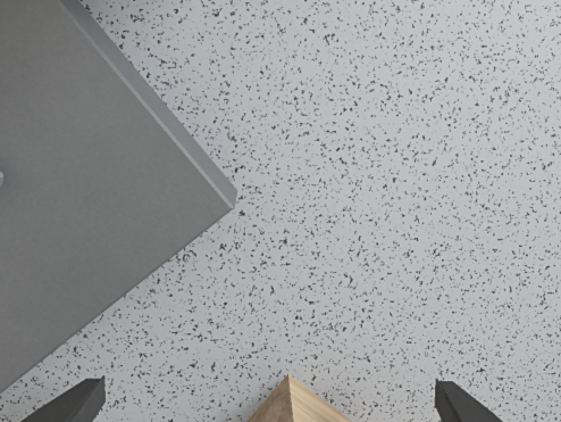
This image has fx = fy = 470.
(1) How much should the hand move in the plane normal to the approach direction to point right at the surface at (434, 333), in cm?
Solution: 5.6 to the right; 0.2 up
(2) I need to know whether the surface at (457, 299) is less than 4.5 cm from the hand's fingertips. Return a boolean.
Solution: false
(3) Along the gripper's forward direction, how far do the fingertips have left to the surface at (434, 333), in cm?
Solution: 2.9
